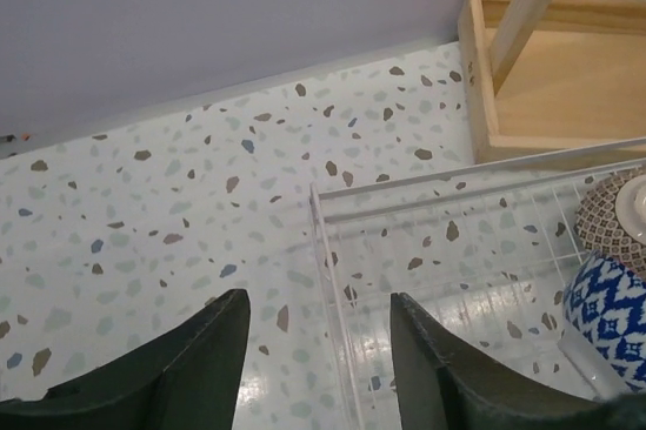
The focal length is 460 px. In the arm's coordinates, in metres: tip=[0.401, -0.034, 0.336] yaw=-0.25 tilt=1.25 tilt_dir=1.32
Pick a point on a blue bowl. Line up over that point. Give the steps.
Blue bowl: pixel (640, 335)
Spot straight below the gripper: (327, 381)
Gap right in the picture ≈ 0.167 m
Gap up in the picture ≈ 0.004 m
Picture right, in the arm's axes = (cos(yaw), sin(yaw)) = (cos(-0.25), sin(-0.25)) = (0.969, -0.247)
Picture up, in the arm's axes = (-sin(yaw), cos(yaw)) = (0.247, 0.969)
Move = gap right * picture right + gap up * picture up = 0.167 * (0.969, -0.247) + 0.004 * (0.247, 0.969) = (0.163, -0.037) m
Target = tip + move = (0.401, -0.034) + (0.163, -0.037) = (0.564, -0.071) m
Length of the move = sqrt(0.163^2 + (-0.037)^2) = 0.167 m
Lined up to begin with (within 0.02 m)? 0.167 >= 0.02, so no
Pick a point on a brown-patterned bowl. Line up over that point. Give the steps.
Brown-patterned bowl: pixel (640, 215)
Spot straight below the gripper: (327, 381)
Gap right in the picture ≈ 0.283 m
Gap up in the picture ≈ 0.133 m
Picture right, in the arm's axes = (cos(yaw), sin(yaw)) = (cos(-0.25), sin(-0.25)) = (0.969, -0.247)
Picture up, in the arm's axes = (-sin(yaw), cos(yaw)) = (0.247, 0.969)
Move = gap right * picture right + gap up * picture up = 0.283 * (0.969, -0.247) + 0.133 * (0.247, 0.969) = (0.307, 0.059) m
Target = tip + move = (0.401, -0.034) + (0.307, 0.059) = (0.708, 0.025) m
Length of the move = sqrt(0.307^2 + 0.059^2) = 0.313 m
Lined up to begin with (within 0.02 m)? 0.313 >= 0.02, so no
